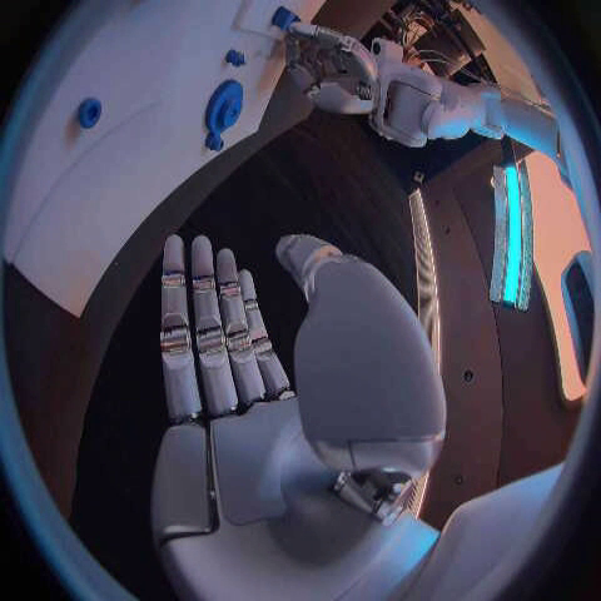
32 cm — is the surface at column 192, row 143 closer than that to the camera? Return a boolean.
true
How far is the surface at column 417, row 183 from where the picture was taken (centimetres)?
216.0
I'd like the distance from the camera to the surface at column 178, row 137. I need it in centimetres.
11.8
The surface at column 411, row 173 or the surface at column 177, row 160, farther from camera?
surface at column 411, row 173
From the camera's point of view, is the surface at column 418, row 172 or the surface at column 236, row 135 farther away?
surface at column 418, row 172
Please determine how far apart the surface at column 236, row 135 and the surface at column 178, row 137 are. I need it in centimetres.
13.9
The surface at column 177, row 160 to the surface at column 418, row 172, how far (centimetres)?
325.7
